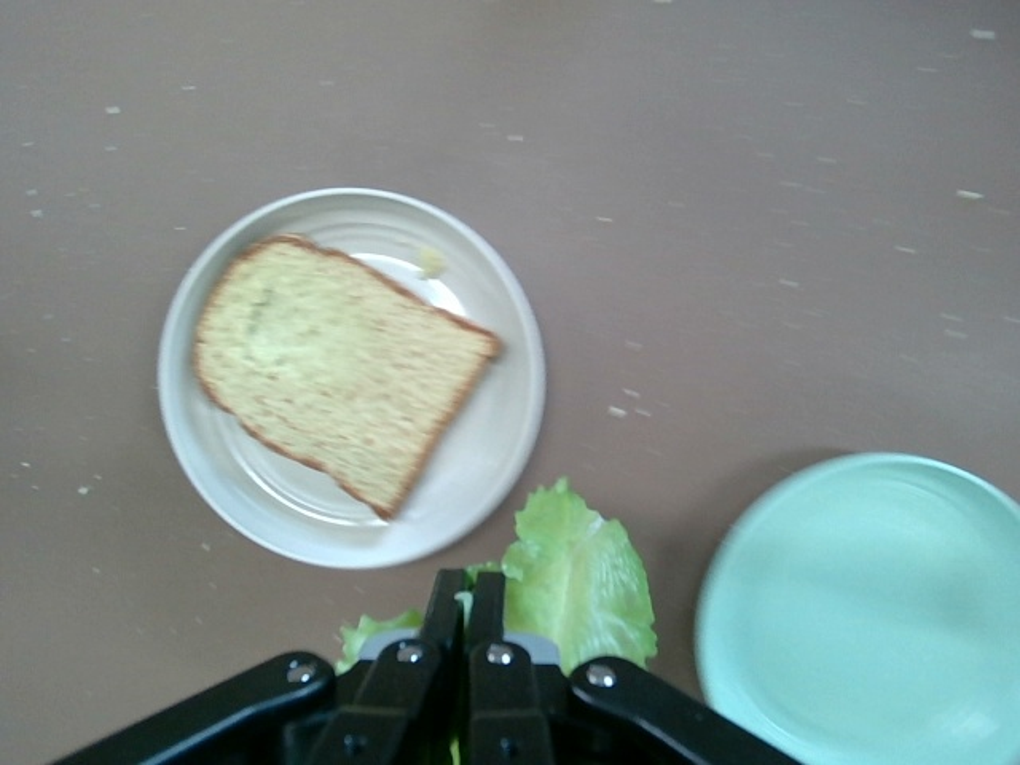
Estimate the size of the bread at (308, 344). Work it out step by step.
Real size: about 14.0 cm
Opposite edges: (215, 286), (443, 429)
Apparent size = sqrt((443 - 215)^2 + (429 - 286)^2) = 269 px
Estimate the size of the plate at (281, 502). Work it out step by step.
Real size: about 20.1 cm
Opposite edges: (160, 378), (544, 378)
Apparent size = 544 - 160 = 384 px
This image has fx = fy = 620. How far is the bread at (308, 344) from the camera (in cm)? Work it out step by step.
Depth = focal length * real size / apparent size = 620 * 14.0 / 269 = 32.3 cm
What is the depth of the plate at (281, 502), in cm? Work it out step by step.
Depth = focal length * real size / apparent size = 620 * 20.1 / 384 = 32.5 cm
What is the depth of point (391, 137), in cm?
34.4
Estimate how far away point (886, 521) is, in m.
0.34
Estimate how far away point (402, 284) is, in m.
0.34
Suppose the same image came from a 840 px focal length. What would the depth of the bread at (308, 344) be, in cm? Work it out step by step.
Depth = focal length * real size / apparent size = 840 * 14.0 / 269 = 43.7 cm
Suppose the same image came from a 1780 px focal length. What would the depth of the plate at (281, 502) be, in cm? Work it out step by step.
Depth = focal length * real size / apparent size = 1780 * 20.1 / 384 = 93.2 cm
